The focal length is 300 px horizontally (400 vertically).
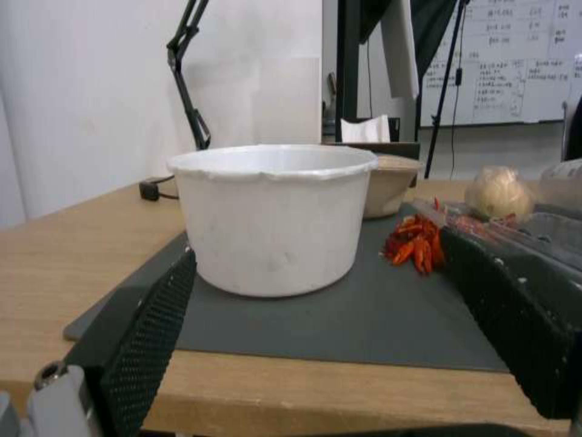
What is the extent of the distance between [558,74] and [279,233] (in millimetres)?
2847

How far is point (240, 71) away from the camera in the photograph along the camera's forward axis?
2.516ft

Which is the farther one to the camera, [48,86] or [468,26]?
[468,26]

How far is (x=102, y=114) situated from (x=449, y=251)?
0.95m

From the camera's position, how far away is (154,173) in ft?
2.78

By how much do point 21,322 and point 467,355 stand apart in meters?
0.36

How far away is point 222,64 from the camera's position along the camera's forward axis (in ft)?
2.52

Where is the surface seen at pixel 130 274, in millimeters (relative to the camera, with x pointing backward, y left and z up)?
(-324, 175, -41)

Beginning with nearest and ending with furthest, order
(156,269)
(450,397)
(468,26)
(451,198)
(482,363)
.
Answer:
1. (450,397)
2. (482,363)
3. (156,269)
4. (451,198)
5. (468,26)

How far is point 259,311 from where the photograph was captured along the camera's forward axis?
10.12 inches

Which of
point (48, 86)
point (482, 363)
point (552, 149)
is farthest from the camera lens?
point (552, 149)

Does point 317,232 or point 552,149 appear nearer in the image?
point 317,232

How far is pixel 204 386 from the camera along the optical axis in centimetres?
18.7

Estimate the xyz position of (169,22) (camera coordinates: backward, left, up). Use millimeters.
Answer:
(-756, 310, 394)

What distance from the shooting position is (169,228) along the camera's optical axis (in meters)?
0.46

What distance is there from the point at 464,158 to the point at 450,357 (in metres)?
2.78

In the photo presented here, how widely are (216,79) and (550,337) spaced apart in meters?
0.81

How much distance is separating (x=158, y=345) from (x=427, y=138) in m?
2.73

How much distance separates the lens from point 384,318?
0.24 meters

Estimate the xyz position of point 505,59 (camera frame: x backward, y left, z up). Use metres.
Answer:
(-2.136, -1.592, 0.918)

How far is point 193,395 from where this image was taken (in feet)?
0.60

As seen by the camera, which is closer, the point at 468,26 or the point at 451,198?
the point at 451,198

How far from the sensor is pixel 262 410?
17.6 cm
